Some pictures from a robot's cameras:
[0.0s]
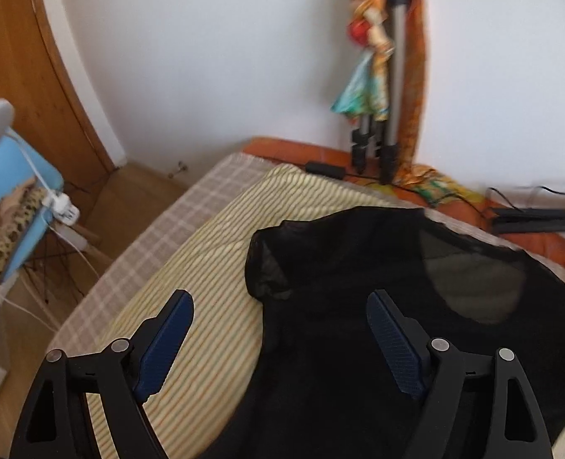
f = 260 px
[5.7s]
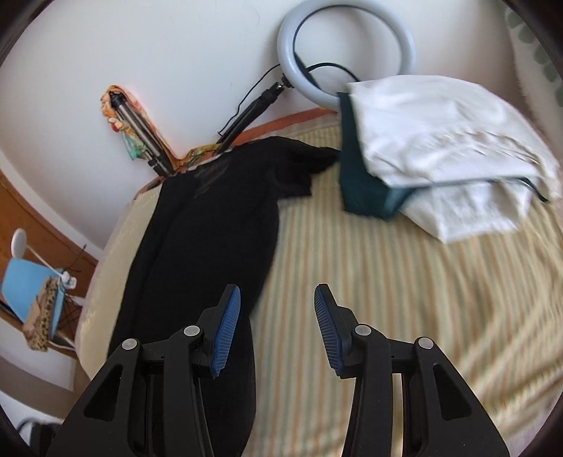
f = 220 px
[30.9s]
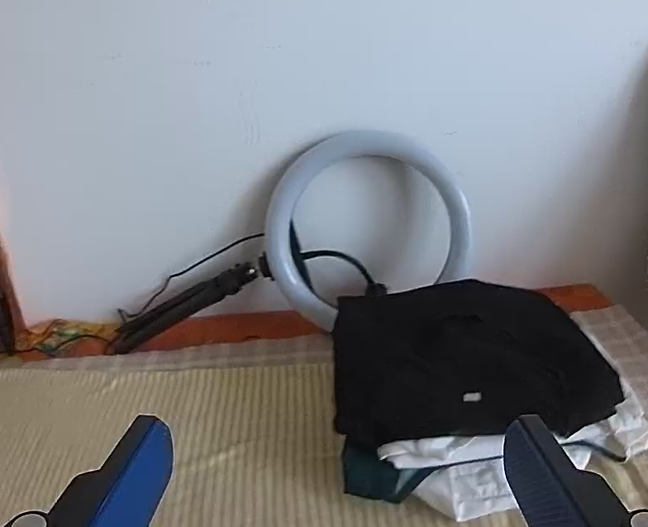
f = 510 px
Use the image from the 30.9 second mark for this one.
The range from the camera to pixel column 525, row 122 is 602 mm.
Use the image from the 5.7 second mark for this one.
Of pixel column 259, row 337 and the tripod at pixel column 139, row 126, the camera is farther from the tripod at pixel column 139, row 126.
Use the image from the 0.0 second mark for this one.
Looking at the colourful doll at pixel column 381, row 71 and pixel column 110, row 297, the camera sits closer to the colourful doll at pixel column 381, row 71.
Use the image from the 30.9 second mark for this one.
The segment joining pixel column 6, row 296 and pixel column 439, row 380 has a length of 568 mm.
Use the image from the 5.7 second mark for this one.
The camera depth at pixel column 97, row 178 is 649 mm.
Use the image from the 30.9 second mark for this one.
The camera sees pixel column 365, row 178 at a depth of 614 mm.
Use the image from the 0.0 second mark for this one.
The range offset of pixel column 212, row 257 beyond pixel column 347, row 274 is 65 mm.
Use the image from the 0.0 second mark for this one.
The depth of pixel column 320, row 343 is 233 mm.
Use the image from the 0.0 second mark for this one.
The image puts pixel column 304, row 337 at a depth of 237 mm.
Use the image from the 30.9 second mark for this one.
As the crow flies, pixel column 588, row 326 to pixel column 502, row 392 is 281 mm.
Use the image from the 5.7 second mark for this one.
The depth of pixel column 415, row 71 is 232 mm.
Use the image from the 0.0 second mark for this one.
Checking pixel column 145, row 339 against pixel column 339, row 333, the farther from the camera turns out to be pixel column 339, row 333.
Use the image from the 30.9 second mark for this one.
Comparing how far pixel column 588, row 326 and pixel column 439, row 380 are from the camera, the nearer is pixel column 439, row 380.
